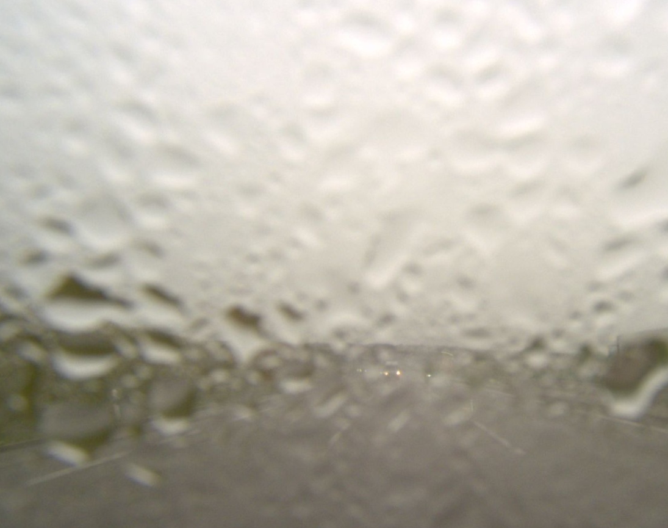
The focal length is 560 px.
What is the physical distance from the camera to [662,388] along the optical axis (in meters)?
15.2

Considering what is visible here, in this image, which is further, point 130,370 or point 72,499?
point 130,370

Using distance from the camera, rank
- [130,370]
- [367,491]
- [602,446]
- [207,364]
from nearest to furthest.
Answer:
[367,491] < [602,446] < [130,370] < [207,364]

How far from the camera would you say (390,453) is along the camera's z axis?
398 inches

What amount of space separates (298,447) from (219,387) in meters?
26.7

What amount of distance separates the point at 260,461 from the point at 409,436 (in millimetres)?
4101

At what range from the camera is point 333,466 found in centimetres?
920

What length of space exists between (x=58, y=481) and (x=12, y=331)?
56.7 feet

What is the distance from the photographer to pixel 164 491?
7.71 m

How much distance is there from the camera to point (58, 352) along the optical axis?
25.6 m

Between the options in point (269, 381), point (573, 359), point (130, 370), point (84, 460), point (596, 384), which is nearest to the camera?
point (84, 460)

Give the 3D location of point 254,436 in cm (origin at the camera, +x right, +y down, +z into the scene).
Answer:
(-198, 438, 1389)

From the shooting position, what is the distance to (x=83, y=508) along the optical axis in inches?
276

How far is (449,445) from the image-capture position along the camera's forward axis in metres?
10.6

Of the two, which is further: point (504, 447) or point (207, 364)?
point (207, 364)

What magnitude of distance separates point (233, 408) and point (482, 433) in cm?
1467

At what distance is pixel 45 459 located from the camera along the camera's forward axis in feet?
37.8

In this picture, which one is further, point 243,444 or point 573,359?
point 573,359

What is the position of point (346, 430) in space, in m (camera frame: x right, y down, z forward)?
(0.38, 4.48, 14.44)

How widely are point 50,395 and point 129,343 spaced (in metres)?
14.1

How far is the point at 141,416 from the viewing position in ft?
68.3

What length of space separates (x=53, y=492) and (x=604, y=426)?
11.8 metres

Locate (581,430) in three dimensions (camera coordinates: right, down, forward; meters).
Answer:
(6.05, 3.97, 12.38)
